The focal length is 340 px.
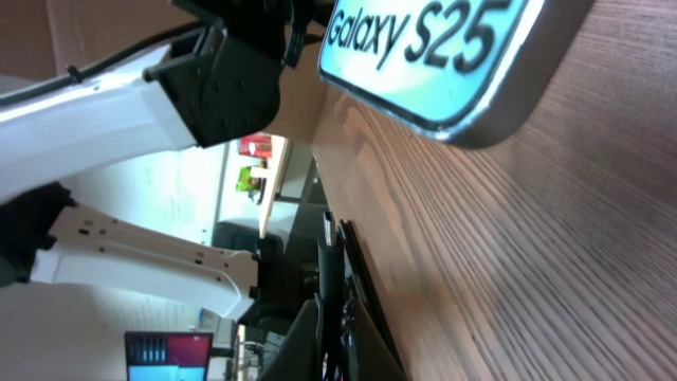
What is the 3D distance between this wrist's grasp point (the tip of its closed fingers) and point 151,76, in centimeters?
17.7

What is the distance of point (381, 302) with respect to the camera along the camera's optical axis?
1.402 feet

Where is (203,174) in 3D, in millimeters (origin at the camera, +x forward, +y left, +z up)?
(2340, 898, 106)

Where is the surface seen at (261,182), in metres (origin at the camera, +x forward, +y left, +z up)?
(2.321, 0.495, 0.047)

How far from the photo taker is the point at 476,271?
0.921ft

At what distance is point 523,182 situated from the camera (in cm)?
24.9

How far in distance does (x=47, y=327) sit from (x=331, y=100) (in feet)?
9.016

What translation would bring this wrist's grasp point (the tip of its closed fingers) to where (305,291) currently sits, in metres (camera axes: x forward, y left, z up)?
(0.323, 0.036, -0.089)

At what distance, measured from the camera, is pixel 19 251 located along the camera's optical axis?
0.278 metres

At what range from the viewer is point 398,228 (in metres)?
0.412

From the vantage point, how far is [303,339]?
0.225 ft

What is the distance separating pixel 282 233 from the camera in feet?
8.429

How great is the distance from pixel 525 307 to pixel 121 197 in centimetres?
265.5

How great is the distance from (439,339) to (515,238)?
0.124 metres

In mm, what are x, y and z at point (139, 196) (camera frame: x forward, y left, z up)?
(2363, 1357, -47)

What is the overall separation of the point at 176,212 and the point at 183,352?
3.650 feet

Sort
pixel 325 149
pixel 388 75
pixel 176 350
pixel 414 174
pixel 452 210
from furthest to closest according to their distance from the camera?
pixel 176 350 > pixel 325 149 > pixel 414 174 > pixel 452 210 > pixel 388 75

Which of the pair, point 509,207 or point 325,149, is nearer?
point 509,207

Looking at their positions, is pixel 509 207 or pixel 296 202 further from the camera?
pixel 296 202

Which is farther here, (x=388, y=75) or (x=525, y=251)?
(x=525, y=251)

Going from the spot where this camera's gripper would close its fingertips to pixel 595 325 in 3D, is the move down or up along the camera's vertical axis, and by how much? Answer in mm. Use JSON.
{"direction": "down", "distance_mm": 41}

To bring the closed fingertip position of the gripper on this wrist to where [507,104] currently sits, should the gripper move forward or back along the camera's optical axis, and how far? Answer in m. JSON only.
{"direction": "back", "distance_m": 0.060}

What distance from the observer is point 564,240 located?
213 millimetres

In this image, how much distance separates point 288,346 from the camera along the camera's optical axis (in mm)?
66

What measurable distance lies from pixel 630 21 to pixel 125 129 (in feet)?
1.014

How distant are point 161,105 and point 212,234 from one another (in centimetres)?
256.4

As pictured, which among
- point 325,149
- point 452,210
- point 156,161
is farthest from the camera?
point 156,161
